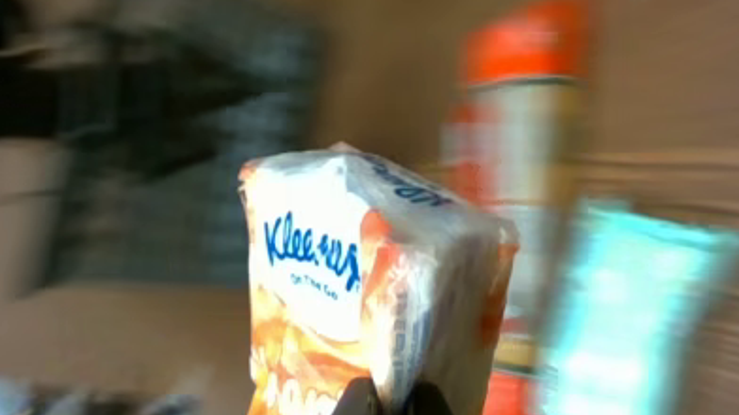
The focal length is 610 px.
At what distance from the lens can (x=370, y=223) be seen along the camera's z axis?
94 mm

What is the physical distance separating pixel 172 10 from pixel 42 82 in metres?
0.300

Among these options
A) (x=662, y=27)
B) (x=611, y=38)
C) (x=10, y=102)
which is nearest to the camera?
(x=662, y=27)

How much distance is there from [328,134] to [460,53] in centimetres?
24.9

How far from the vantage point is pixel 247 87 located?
45.8 centimetres

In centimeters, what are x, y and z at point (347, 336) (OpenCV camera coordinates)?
(-0.3, 2.0, 9.8)

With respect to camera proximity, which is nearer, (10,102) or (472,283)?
(472,283)

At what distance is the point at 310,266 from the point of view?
10.5 centimetres

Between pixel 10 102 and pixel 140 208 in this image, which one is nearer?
pixel 10 102

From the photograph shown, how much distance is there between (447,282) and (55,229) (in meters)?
0.607

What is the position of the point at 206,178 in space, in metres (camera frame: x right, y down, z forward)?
(-0.178, -0.033, 0.682)

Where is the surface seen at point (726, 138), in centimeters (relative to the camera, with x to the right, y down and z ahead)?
(17.6, -3.4, 28.9)

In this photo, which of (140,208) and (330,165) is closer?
(330,165)

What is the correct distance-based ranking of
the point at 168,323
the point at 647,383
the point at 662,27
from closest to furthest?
the point at 647,383
the point at 662,27
the point at 168,323

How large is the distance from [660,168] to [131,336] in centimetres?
85.6

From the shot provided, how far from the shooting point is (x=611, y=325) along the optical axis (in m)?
0.299

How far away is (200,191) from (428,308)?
62.3 centimetres

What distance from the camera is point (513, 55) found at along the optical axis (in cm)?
39.0

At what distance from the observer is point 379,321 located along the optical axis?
8.8 cm

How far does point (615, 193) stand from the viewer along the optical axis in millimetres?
343

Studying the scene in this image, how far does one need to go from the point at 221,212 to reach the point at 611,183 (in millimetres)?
464

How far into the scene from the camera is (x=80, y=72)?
1.368 ft

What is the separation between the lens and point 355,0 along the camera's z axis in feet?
2.432
